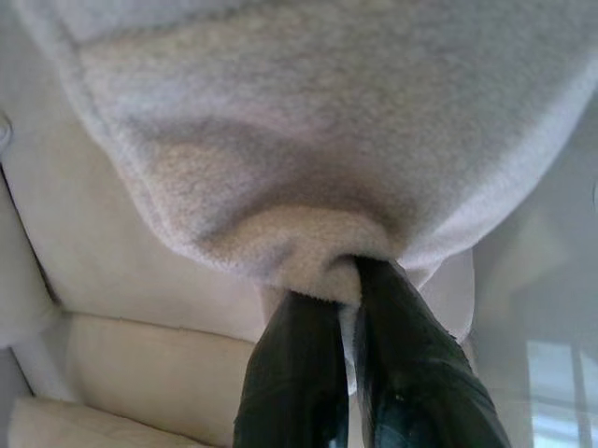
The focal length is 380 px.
From the lens, the point at (x=420, y=162) is about 6.4 cm away.
The camera's distance to the point at (x=289, y=161) comes out to 6.7 cm.
The point at (x=289, y=161) lies at a distance from the point at (x=401, y=284) of about 2.9 cm.
The vector from the point at (x=420, y=162) to the point at (x=217, y=249) has a length of 3.8 cm.
The estimated depth of the point at (x=299, y=209) from the camera is 6.9 cm.
The camera is separated from the point at (x=235, y=159) by 6.4 cm.
The depth at the point at (x=217, y=249) is 6.7 cm.
The depth at the point at (x=401, y=284) is 6.6 cm.
